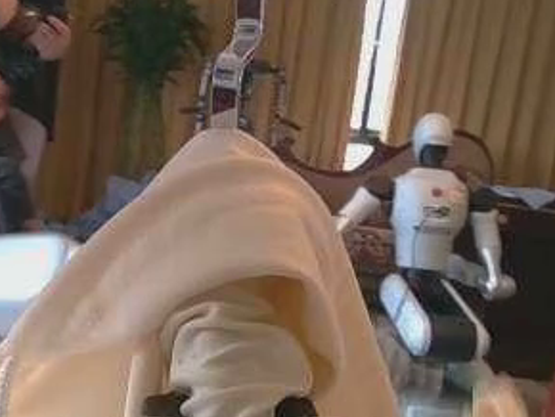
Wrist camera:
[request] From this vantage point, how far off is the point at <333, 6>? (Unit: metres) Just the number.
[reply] 5.028
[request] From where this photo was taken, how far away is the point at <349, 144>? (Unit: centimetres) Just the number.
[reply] 523.9
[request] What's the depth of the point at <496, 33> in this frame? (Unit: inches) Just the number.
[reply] 207.9
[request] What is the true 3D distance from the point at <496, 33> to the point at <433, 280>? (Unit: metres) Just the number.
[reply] 2.886
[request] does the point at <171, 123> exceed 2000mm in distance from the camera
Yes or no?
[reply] yes
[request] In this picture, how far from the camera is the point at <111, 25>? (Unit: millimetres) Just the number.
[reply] 4447
